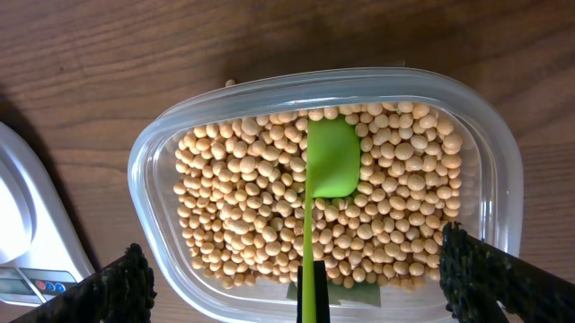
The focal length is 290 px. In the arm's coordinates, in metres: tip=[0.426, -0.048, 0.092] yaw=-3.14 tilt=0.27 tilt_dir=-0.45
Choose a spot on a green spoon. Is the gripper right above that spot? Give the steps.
Green spoon: at (332, 178)
Where the gripper would land: (311, 200)
Offset right in the picture: about 0.010 m
Offset up in the picture: about 0.014 m
Picture right, in the arm's axes = (cos(yaw), sin(yaw)) = (cos(-3.14), sin(-3.14)) = (-1.000, -0.002)
Picture up, in the arm's axes = (-sin(yaw), cos(yaw)) = (0.002, -1.000)
Move = offset right * picture right + offset up * picture up = 0.010 * (-1.000, -0.002) + 0.014 * (0.002, -1.000) = (-0.010, -0.014) m
Goal = tip + move = (0.426, -0.048) + (-0.010, -0.014) = (0.416, -0.062) m
Length of the move = sqrt((-0.010)^2 + (-0.014)^2) = 0.017 m
Lined up (within 0.02 m)? 0.017 < 0.02, so yes
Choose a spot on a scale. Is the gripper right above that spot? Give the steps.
Scale: at (45, 263)
Where the gripper would land: (311, 200)
Offset right in the picture: about -0.253 m
Offset up in the picture: about -0.114 m
Picture right, in the arm's axes = (cos(yaw), sin(yaw)) = (cos(-3.14), sin(-3.14)) = (-1.000, -0.002)
Picture up, in the arm's axes = (-sin(yaw), cos(yaw)) = (0.002, -1.000)
Move = offset right * picture right + offset up * picture up = -0.253 * (-1.000, -0.002) + (-0.114) * (0.002, -1.000) = (0.253, 0.115) m
Goal = tip + move = (0.426, -0.048) + (0.253, 0.115) = (0.679, 0.067) m
Length of the move = sqrt(0.253^2 + 0.115^2) = 0.278 m
Lined up (within 0.02 m)? 0.278 >= 0.02, so no
